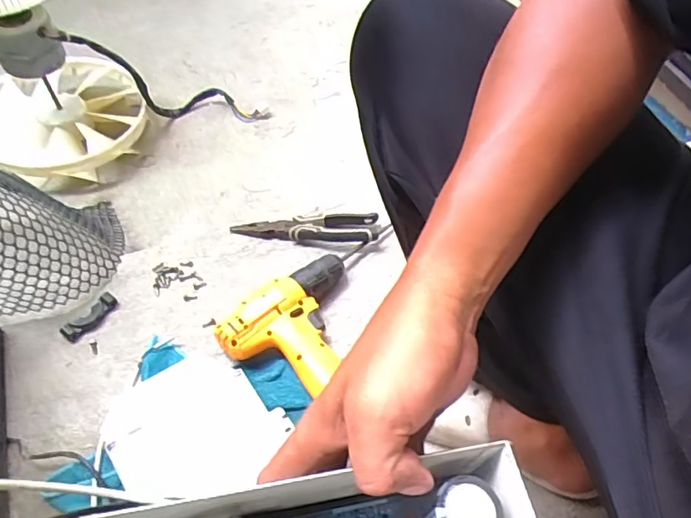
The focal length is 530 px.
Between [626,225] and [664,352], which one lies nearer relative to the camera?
[664,352]

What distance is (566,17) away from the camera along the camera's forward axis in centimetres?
30.5

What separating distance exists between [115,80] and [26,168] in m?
0.276

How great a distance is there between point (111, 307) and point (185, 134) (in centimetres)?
43.8

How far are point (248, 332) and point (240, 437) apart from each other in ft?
0.379

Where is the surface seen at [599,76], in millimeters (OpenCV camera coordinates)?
(143, -103, 292)

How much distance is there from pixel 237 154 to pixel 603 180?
0.750m

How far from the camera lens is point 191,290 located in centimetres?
70.9

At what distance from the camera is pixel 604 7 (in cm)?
29.2

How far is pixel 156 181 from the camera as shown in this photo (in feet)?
3.074

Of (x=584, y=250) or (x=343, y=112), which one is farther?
(x=343, y=112)

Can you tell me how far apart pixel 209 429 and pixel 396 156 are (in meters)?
0.379

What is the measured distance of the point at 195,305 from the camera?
70.0 centimetres

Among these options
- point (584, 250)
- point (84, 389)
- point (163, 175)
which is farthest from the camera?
point (163, 175)

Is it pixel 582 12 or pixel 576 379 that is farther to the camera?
pixel 576 379

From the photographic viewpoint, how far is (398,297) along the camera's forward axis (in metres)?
0.264

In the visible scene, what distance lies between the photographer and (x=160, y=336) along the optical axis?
0.673m

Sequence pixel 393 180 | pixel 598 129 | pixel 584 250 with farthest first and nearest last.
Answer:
pixel 393 180 > pixel 584 250 > pixel 598 129

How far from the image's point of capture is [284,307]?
64.7 centimetres

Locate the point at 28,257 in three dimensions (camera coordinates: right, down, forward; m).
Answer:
(-0.358, -0.001, 0.628)

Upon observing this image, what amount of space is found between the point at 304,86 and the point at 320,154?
178 millimetres

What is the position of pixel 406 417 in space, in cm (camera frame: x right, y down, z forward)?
(2.7, 6.9, 23.2)

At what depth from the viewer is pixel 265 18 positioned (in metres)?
1.155
